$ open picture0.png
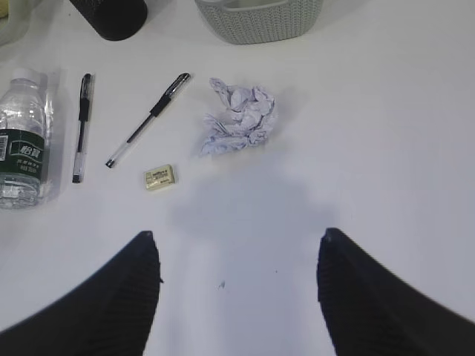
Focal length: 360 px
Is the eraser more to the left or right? left
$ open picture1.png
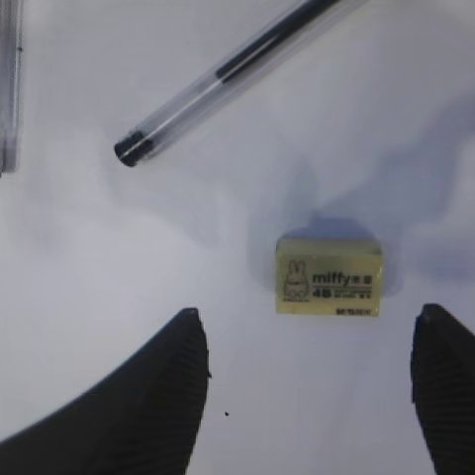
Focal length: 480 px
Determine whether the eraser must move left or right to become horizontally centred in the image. left
